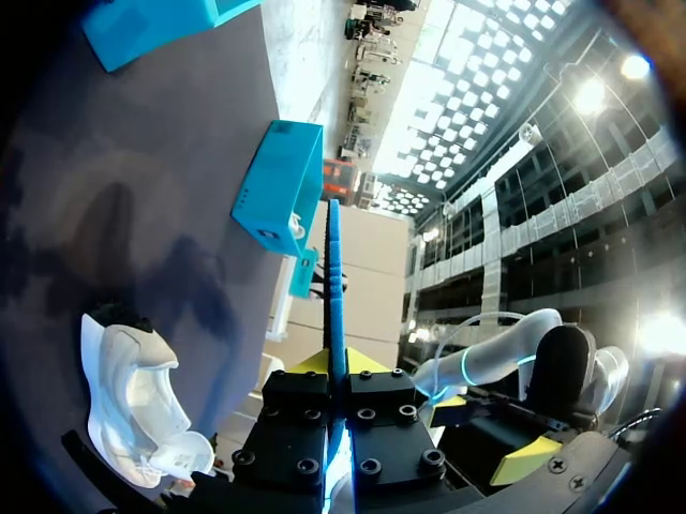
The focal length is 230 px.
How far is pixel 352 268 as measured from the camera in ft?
8.42

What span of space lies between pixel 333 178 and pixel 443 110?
4.08 m

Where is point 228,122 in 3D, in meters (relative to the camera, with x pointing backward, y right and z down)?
(-0.327, -0.210, -0.261)

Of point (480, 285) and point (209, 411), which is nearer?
point (209, 411)

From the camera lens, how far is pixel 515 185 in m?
4.33

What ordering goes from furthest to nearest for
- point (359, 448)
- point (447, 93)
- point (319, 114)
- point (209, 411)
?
point (447, 93), point (319, 114), point (209, 411), point (359, 448)

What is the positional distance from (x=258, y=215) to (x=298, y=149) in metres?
0.19

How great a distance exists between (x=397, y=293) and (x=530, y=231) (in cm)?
354.9

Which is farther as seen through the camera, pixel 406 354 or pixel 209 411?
pixel 406 354

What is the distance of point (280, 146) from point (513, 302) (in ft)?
16.91

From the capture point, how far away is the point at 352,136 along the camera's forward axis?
6450mm

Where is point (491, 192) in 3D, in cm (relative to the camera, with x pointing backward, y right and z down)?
(-492.7, 405.1, -189.2)

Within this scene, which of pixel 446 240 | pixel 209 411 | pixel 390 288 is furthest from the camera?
pixel 446 240

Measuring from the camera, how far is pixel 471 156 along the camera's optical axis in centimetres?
593.4

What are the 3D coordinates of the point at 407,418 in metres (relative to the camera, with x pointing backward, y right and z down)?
(-0.065, 0.024, 0.056)

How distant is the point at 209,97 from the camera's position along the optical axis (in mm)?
241

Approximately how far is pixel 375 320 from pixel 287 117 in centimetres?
281.7

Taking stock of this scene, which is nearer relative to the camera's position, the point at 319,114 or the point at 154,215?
the point at 154,215

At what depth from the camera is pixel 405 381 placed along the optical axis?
0.255 ft

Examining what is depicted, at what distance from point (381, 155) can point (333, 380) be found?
7.82m

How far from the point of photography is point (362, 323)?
2.36 meters

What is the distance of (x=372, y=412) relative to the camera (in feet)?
0.22

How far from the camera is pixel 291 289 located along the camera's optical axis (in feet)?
5.88
